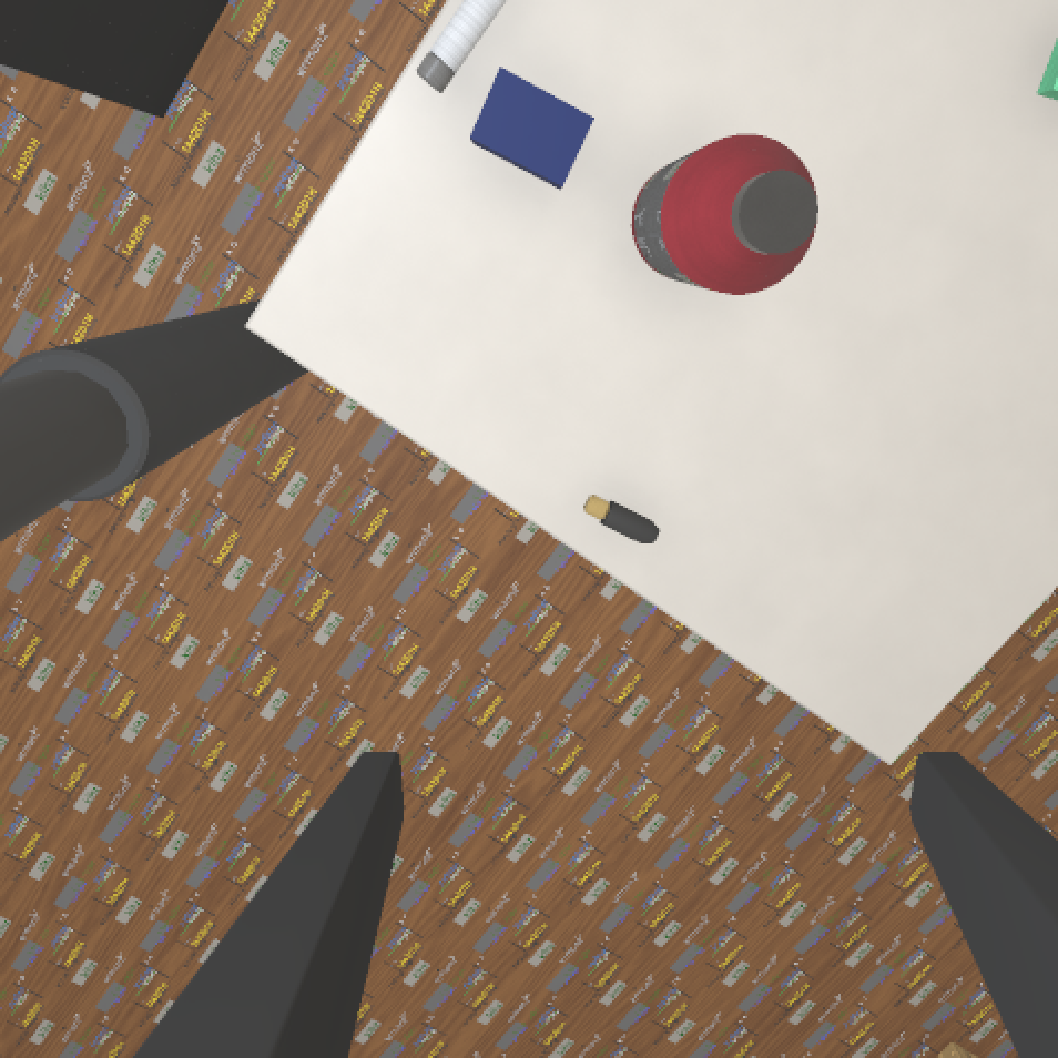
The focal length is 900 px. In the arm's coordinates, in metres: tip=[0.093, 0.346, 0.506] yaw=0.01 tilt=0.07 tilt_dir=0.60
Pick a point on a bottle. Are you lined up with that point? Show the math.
Bottle: pixel (717, 216)
Spot straight below the gripper: (559, 393)
Offset right in the picture ≈ 0.059 m
Offset up in the picture ≈ 0.097 m
Picture right, in the arm's axes = (cos(yaw), sin(yaw)) = (cos(0.01), sin(0.01)) = (1.000, 0.010)
Picture up, in the arm's axes = (-sin(yaw), cos(yaw)) = (-0.010, 1.000)
Move = offset right × picture right + offset up × picture up = 0.059 × (1.000, 0.010) + 0.097 × (-0.010, 1.000) = (0.058, 0.098) m
Goal = tip + move = (0.093, 0.346) + (0.058, 0.098) = (0.151, 0.444) m
Length of the move = √(0.058² + 0.098²) = 0.114 m
Lined up (within 0.02 m)? 0.114 ≥ 0.02, so no
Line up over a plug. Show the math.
Plug: pixel (622, 520)
Spot straight below the gripper: (559, 393)
Offset right in the picture ≈ 0.037 m
Offset up in the picture ≈ -0.077 m
Picture right, in the arm's axes = (cos(yaw), sin(yaw)) = (cos(0.01), sin(0.01)) = (1.000, 0.010)
Picture up, in the arm's axes = (-sin(yaw), cos(yaw)) = (-0.010, 1.000)
Move = offset right × picture right + offset up × picture up = 0.037 × (1.000, 0.010) + (-0.077) × (-0.010, 1.000) = (0.038, -0.077) m
Goal = tip + move = (0.093, 0.346) + (0.038, -0.077) = (0.131, 0.269) m
Length of the move = √(0.038² + (-0.077)²) = 0.086 m
Lined up before the move (within 0.02 m)? 0.086 ≥ 0.02, so no
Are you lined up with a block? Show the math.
Block: pixel (531, 129)
Spot straight below the gripper: (559, 393)
Offset right in the picture ≈ -0.015 m
Offset up in the picture ≈ 0.143 m
Picture right, in the arm's axes = (cos(yaw), sin(yaw)) = (cos(0.01), sin(0.01)) = (1.000, 0.010)
Picture up, in the arm's axes = (-sin(yaw), cos(yaw)) = (-0.010, 1.000)
Move = offset right × picture right + offset up × picture up = -0.015 × (1.000, 0.010) + 0.143 × (-0.010, 1.000) = (-0.016, 0.143) m
Goal = tip + move = (0.093, 0.346) + (-0.016, 0.143) = (0.077, 0.489) m
Length of the move = √((-0.016)² + 0.143²) = 0.144 m
Lined up (within 0.02 m)? 0.144 ≥ 0.02, so no
